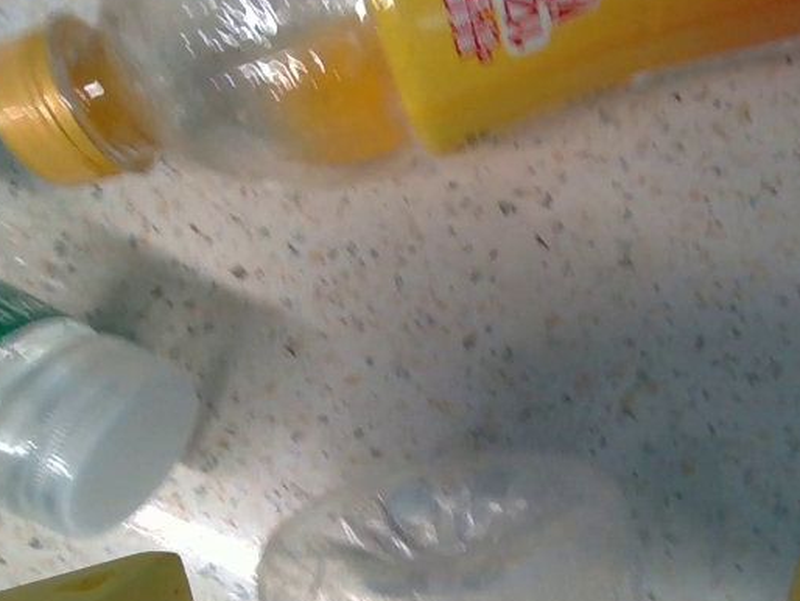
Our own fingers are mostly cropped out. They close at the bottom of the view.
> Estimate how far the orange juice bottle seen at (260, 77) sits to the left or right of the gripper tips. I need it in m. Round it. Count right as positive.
-0.04
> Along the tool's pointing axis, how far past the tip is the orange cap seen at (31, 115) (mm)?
55
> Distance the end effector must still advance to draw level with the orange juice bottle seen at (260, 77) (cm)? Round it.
5
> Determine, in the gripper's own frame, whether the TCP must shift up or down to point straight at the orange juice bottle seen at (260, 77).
up
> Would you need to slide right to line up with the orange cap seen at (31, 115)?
No
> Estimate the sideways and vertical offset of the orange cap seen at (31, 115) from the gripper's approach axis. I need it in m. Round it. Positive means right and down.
(-0.09, -0.06)
